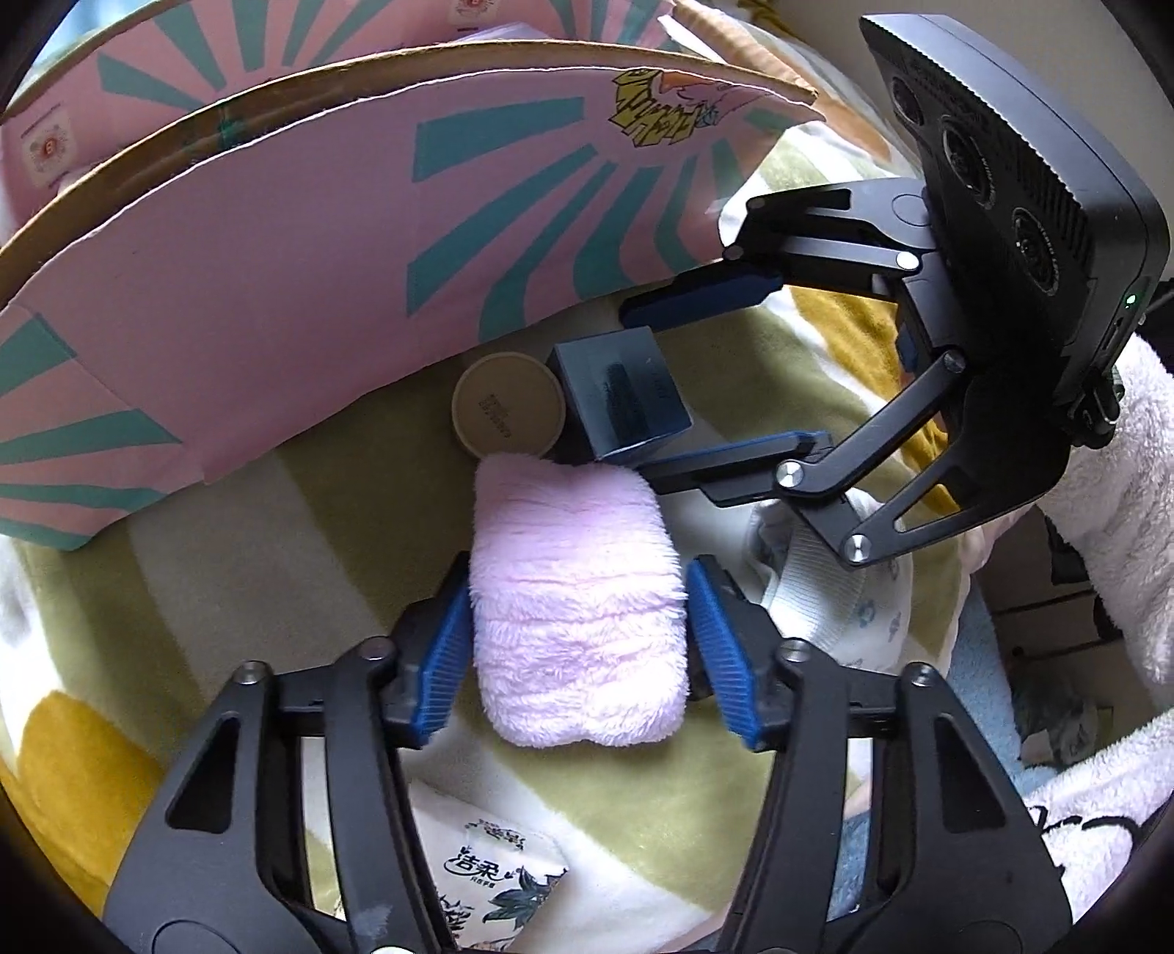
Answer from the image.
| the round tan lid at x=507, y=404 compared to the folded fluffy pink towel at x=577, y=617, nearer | The folded fluffy pink towel |
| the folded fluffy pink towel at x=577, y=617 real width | 2.0 in |
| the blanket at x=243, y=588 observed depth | 4.0 in |
